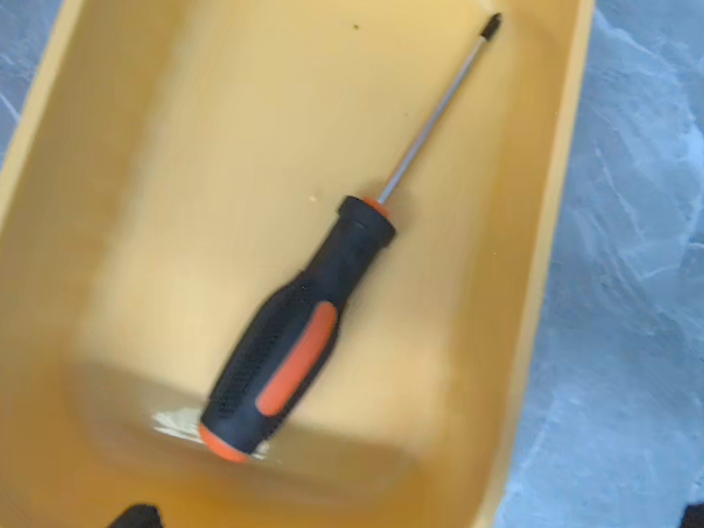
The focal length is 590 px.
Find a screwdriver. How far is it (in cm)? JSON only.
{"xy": [279, 356], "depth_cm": 20.4}
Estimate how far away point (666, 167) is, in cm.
27.2
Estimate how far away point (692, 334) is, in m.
0.260
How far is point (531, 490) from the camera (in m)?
0.239
